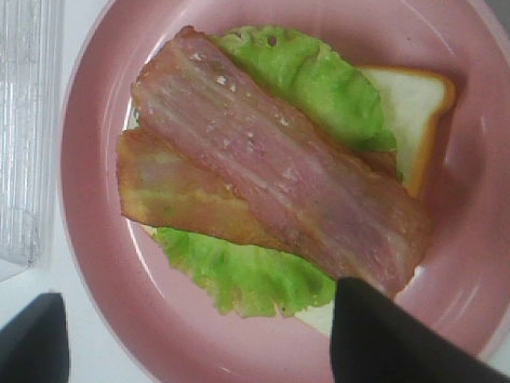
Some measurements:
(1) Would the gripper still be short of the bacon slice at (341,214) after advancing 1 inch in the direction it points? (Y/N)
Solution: Y
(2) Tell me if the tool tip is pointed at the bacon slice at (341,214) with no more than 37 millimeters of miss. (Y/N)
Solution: N
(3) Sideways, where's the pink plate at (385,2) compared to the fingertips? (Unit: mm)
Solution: From here, 74 millimeters right.
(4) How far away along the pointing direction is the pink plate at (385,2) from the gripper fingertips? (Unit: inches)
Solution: Approximately 4.2 inches.
